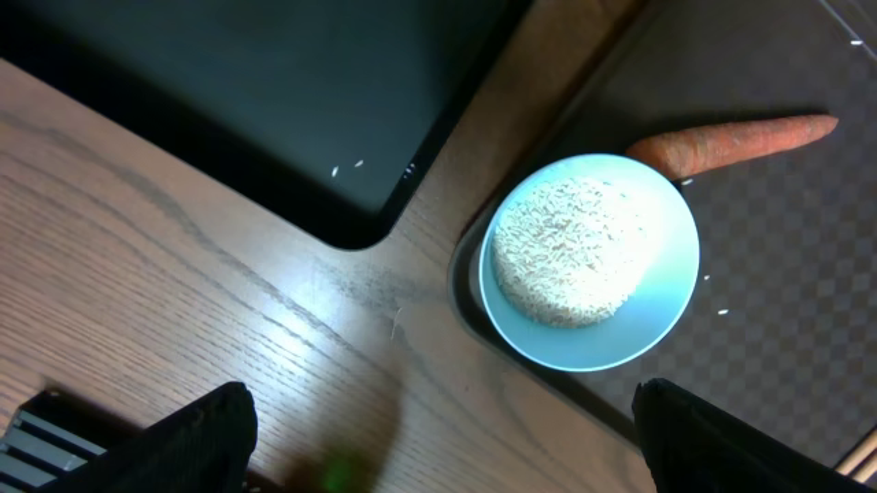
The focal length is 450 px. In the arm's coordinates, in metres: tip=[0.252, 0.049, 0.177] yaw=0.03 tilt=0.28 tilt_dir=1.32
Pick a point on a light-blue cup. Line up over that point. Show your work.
Light-blue cup: pixel (592, 348)
Where the gripper would land: (416, 244)
Error right in the picture ≈ 0.103 m
Error up in the picture ≈ -0.056 m
Picture right, in the arm's axes = (cos(yaw), sin(yaw)) = (cos(0.03), sin(0.03)) = (1.000, 0.030)
Picture up, in the arm's axes = (-sin(yaw), cos(yaw)) = (-0.030, 1.000)
Move = error right × picture right + error up × picture up = 0.103 × (1.000, 0.030) + (-0.056) × (-0.030, 1.000) = (0.105, -0.053) m
Target = tip + move = (0.252, 0.049) + (0.105, -0.053) = (0.357, -0.004) m
Distance to move = √(0.105² + (-0.053)²) = 0.118 m
Already lined up (within 0.02 m)? 0.118 ≥ 0.02, so no
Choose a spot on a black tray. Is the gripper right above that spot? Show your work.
Black tray: pixel (720, 60)
Where the gripper would land: (416, 244)
Error right in the picture ≈ 0.180 m
Error up in the picture ≈ 0.113 m
Picture right, in the arm's axes = (cos(yaw), sin(yaw)) = (cos(0.03), sin(0.03)) = (1.000, 0.030)
Picture up, in the arm's axes = (-sin(yaw), cos(yaw)) = (-0.030, 1.000)
Move = error right × picture right + error up × picture up = 0.180 × (1.000, 0.030) + 0.113 × (-0.030, 1.000) = (0.177, 0.118) m
Target = tip + move = (0.252, 0.049) + (0.177, 0.118) = (0.429, 0.167) m
Distance to move = √(0.177² + 0.118²) = 0.213 m
Lined up (within 0.02 m)? 0.213 ≥ 0.02, so no
